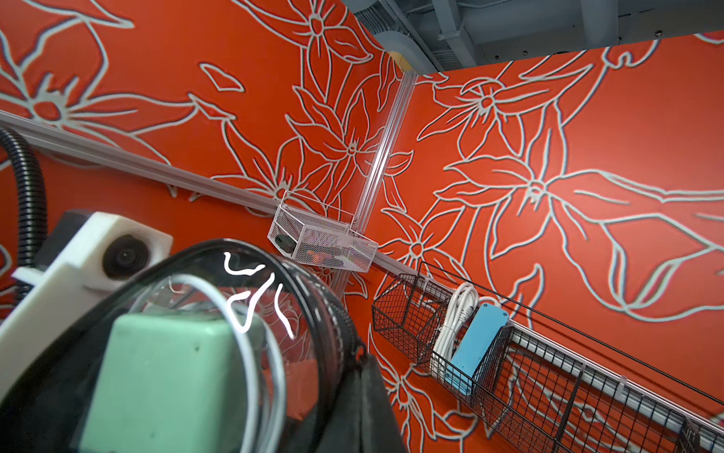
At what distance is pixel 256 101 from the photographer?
0.587 metres

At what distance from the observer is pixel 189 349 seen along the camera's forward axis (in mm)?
84

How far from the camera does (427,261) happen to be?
0.704 meters

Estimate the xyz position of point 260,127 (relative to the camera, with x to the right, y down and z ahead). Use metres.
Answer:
(-0.232, -0.211, 0.607)

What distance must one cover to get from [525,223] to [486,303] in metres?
0.179

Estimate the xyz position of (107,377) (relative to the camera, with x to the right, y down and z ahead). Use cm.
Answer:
(-8.0, 4.4, 8.6)

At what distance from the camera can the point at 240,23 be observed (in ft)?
1.723

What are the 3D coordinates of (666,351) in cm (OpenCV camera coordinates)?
(44.9, 17.1, 40.4)

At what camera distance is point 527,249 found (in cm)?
55.2

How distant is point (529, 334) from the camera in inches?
19.58

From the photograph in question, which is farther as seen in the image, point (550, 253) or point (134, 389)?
point (550, 253)

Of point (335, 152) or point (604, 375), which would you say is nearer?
point (604, 375)

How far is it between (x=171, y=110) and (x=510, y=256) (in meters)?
0.719

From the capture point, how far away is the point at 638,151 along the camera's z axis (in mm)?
458

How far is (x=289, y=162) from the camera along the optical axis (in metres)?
0.680

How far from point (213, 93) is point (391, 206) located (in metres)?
0.521

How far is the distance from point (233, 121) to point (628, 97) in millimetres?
761

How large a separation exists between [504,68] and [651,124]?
0.314 metres

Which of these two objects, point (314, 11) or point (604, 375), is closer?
point (604, 375)

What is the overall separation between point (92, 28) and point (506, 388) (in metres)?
0.913

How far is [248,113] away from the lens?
583 mm

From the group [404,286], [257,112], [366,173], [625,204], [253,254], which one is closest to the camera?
[253,254]

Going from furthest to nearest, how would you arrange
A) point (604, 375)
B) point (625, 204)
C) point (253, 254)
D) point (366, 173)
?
1. point (366, 173)
2. point (625, 204)
3. point (604, 375)
4. point (253, 254)
